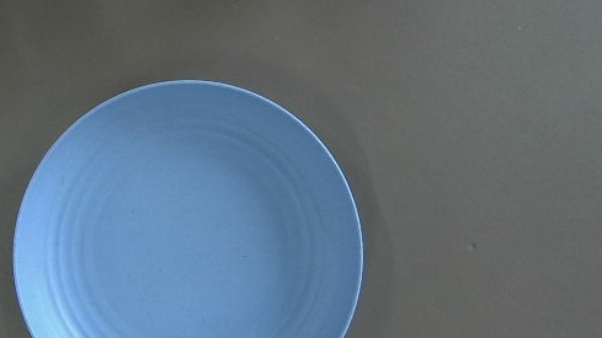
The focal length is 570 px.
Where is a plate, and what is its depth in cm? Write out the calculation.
Location: (188, 237)
Edge pixels: (14, 256), (362, 256)
Apparent size = 362 - 14 = 348 px
True size ≈ 22.9 cm
Distance = focal length · true size / apparent size = 570 · 22.9 / 348 = 37.5 cm
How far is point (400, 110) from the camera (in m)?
0.402
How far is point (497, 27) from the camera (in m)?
0.404
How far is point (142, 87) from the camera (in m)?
0.380
